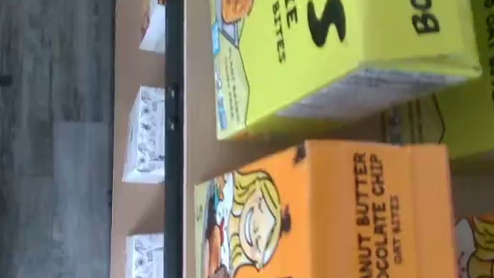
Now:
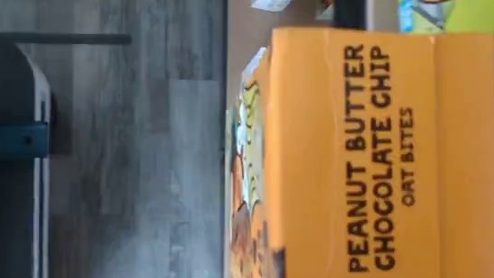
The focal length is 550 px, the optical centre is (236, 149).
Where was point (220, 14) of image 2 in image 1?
[109, 55]
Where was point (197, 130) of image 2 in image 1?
[83, 174]
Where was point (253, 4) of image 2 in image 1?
[140, 45]
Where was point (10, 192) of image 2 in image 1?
out of view
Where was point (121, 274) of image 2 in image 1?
out of view
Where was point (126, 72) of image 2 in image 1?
[5, 114]
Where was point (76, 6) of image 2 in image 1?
out of view
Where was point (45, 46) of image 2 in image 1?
out of view
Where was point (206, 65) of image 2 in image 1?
[94, 107]
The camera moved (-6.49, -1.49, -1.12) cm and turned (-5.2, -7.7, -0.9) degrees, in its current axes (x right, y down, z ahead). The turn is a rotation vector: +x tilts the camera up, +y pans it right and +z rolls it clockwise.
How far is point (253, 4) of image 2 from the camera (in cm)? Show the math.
In image 1: (140, 45)
Lens distortion: small
Without the rotation = (140, 45) rotated by (5.2, 7.7, 0.9) degrees = (216, -7)
Shift in x = 216 - 253 = -37 px
Pixels from centre = 216 - 236 = -20 px
Depth = (focal length · move right - pixels from centre · move ahead) / shift = (550 · (-6.49) - (-20) · (-1.12)) / (-37) = (-3569.5 - 22.4) / (-37) = -3591.9 / (-37) = 97.1 cm
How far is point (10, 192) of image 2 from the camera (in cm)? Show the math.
In image 1: out of view, so can't triangulate
Depth ≈ 66.2 cm
